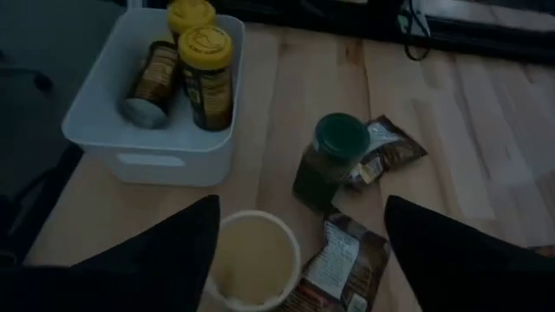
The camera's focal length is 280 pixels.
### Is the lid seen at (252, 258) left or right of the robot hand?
left

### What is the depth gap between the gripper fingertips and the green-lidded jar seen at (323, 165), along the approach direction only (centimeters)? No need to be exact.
12

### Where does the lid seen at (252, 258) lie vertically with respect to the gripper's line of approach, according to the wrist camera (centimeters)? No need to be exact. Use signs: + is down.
+6

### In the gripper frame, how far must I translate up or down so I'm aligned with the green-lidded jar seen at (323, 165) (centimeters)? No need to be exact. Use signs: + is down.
+3

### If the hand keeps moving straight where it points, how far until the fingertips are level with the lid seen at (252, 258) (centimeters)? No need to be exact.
4

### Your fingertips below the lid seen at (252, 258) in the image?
no

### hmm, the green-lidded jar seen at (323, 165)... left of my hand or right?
right

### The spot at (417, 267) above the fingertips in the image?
no

